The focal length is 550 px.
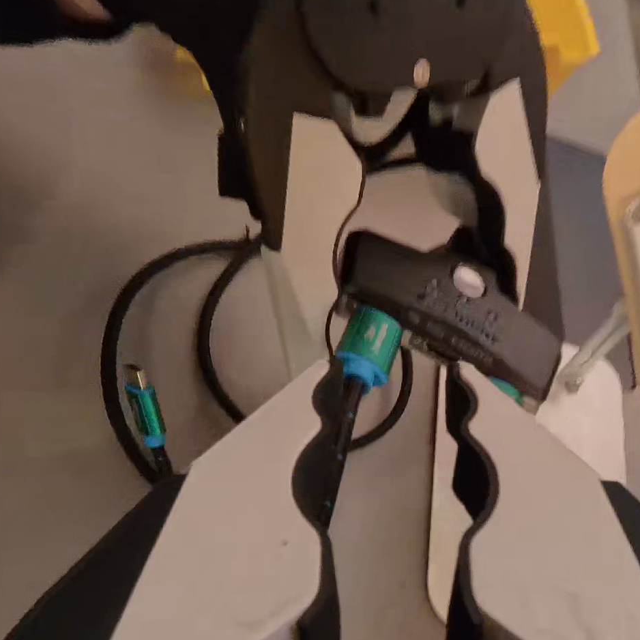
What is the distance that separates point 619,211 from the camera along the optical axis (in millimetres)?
279

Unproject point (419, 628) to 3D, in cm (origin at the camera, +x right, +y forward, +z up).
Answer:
(6.2, 31.0, -19.4)

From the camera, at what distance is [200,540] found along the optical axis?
0.261ft

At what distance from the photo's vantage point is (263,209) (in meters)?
0.184

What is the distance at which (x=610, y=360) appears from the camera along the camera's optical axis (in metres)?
0.445

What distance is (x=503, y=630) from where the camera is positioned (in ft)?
0.197

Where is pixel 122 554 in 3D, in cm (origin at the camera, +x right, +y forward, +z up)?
(-2.8, 7.9, -3.4)

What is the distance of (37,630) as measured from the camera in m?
0.067

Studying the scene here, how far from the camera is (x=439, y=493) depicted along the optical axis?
0.348 metres

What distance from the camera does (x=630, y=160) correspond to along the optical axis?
287mm

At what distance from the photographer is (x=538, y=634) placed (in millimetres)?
59
